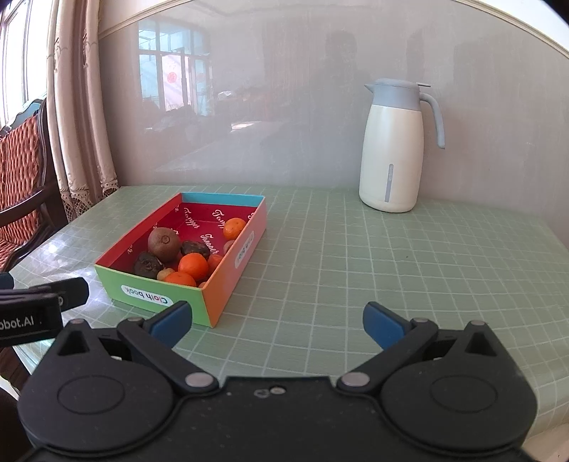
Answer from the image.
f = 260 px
Prompt: Guess how far the spot at (277, 32) is from the lens.
A: 26.8 cm
B: 45.8 cm
Response: B

Prompt: Could you check which is nearer to the camera, the spot at (437, 353) or the spot at (368, 283)?
A: the spot at (368, 283)
B: the spot at (437, 353)
Response: B

Prompt: Checking: how far is the spot at (159, 306) from the spot at (368, 283)?
A: 25.4 cm
B: 14.0 cm
C: 7.7 cm
Response: A

Prompt: Please tell me whether the spot at (176, 31) or the spot at (356, 30) is farther from the camera.
A: the spot at (176, 31)
B: the spot at (356, 30)
Response: A

Prompt: Need depth of the spot at (321, 159) from the camera.
A: 34.6 cm
B: 59.0 cm
Response: B

Prompt: I want to know how far the spot at (159, 306) is from the camera.
A: 26.6 cm
B: 11.4 cm
C: 7.4 cm
D: 17.4 cm
Response: A

